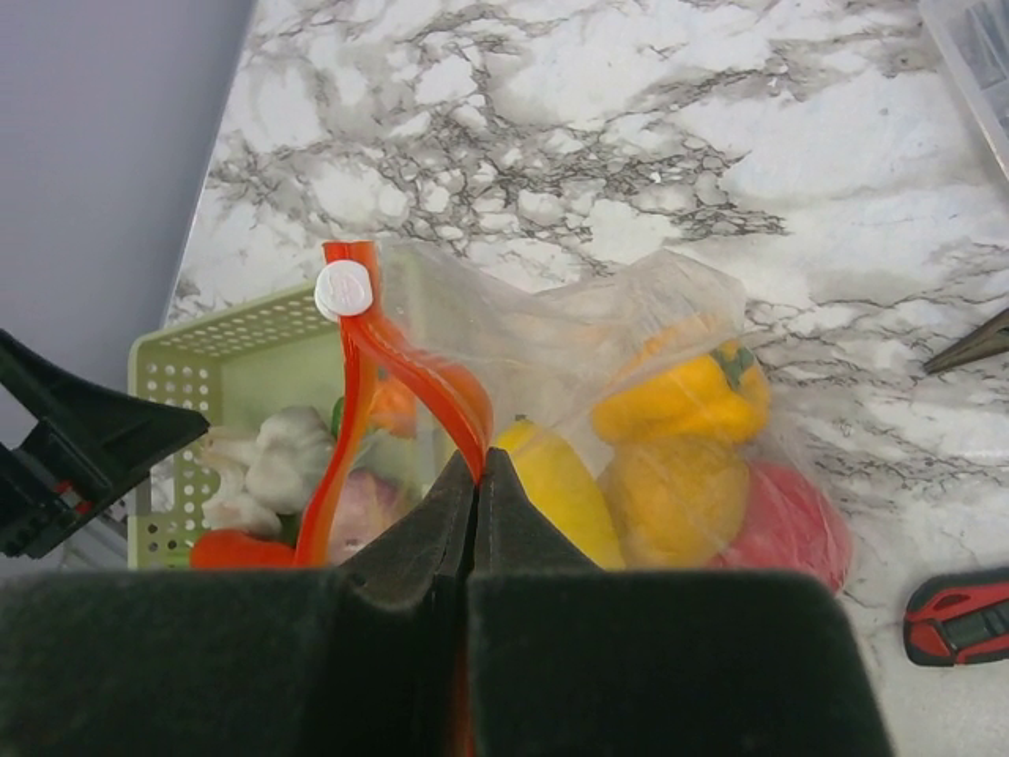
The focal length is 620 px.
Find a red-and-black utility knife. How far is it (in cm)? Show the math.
Pixel: (957, 614)
Endpoints: (953, 574), (961, 662)
Size in pixels = √((961 − 953)² + (662 − 574)²) = 88 px
Actual size ≈ 4.0 cm
Distance from the camera = focal length × actual size ÷ size in pixels = 620 × 4.0 ÷ 88 = 28.2 cm
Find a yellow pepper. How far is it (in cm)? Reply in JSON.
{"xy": [713, 395], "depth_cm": 28.5}
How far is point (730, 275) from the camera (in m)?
0.372
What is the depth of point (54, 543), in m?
0.336
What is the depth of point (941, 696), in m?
0.303
